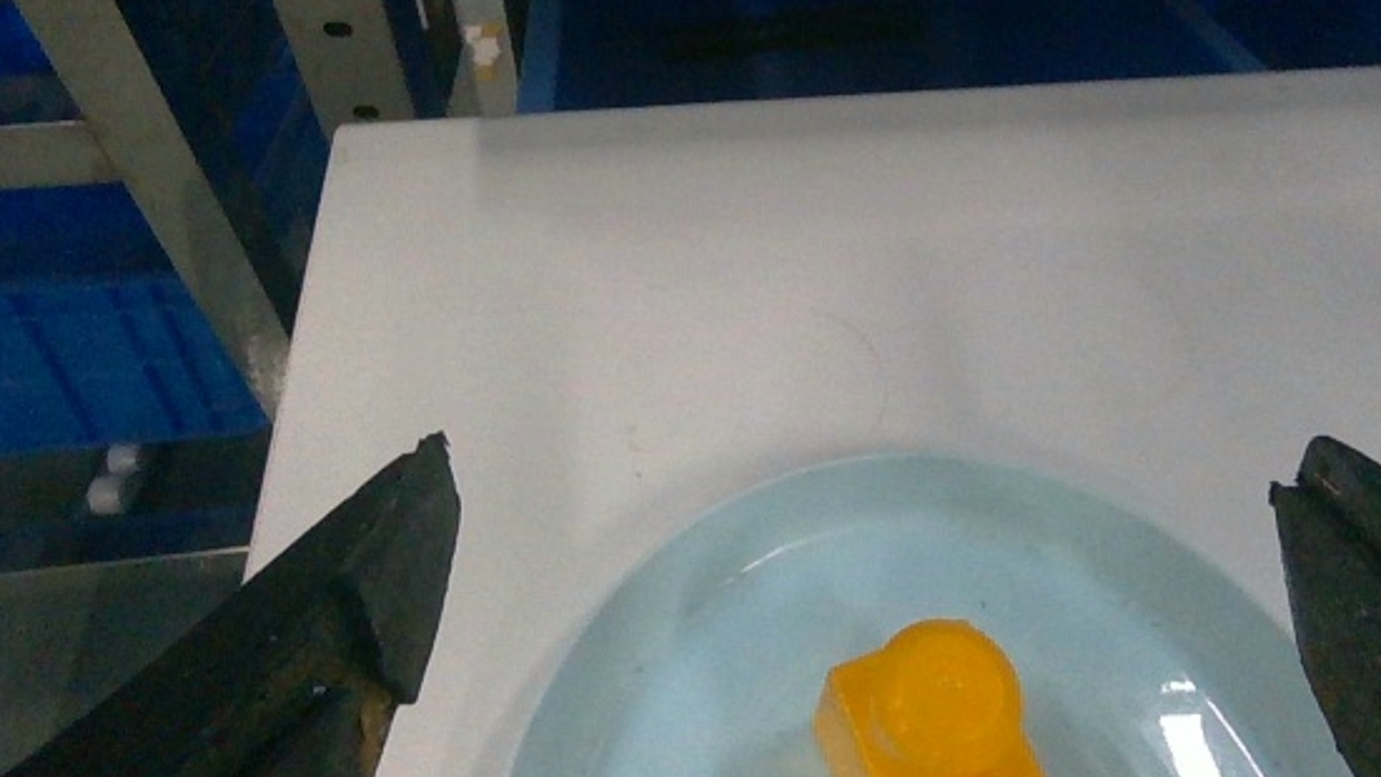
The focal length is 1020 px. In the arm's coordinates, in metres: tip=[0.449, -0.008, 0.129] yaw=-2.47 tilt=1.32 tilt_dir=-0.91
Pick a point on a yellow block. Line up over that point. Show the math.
Yellow block: at (953, 745)
Spot straight below the gripper: below the picture
Offset right in the picture ~ 0.022 m
Offset up in the picture ~ 0.007 m
Picture right, in the arm's axes = (cos(yaw), sin(yaw)) = (cos(-2.47), sin(-2.47)) = (-0.783, -0.622)
Picture up, in the arm's axes = (-sin(yaw), cos(yaw)) = (0.622, -0.783)
Move = offset right * picture right + offset up * picture up = 0.022 * (-0.783, -0.622) + 0.007 * (0.622, -0.783) = (-0.013, -0.019) m
New position = tip + move = (0.449, -0.008) + (-0.013, -0.019) = (0.436, -0.027) m
Distance to move = sqrt((-0.013)**2 + (-0.019)**2) = 0.023 m
Lined up already (within 0.02 m)? 0.023 >= 0.02, so no
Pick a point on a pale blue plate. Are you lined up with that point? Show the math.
Pale blue plate: at (680, 645)
Spot straight below the gripper: below the picture
Offset right in the picture ~ -0.027 m
Offset up in the picture ~ 0.047 m
Picture right, in the arm's axes = (cos(yaw), sin(yaw)) = (cos(-2.47), sin(-2.47)) = (-0.783, -0.622)
Picture up, in the arm's axes = (-sin(yaw), cos(yaw)) = (0.622, -0.783)
Move = offset right * picture right + offset up * picture up = -0.027 * (-0.783, -0.622) + 0.047 * (0.622, -0.783) = (0.050, -0.020) m
New position = tip + move = (0.449, -0.008) + (0.050, -0.020) = (0.499, -0.028) m
Distance to move = sqrt(0.050**2 + (-0.020)**2) = 0.054 m
Lined up (within 0.02 m)? 0.054 >= 0.02, so no
